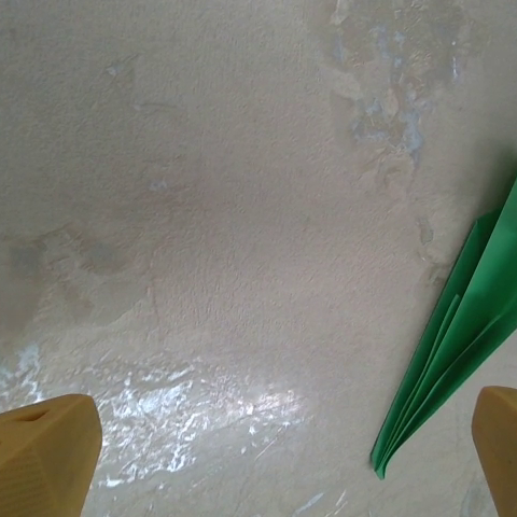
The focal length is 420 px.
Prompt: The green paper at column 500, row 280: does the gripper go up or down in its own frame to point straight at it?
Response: down

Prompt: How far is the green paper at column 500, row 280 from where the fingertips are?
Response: 7.0 inches

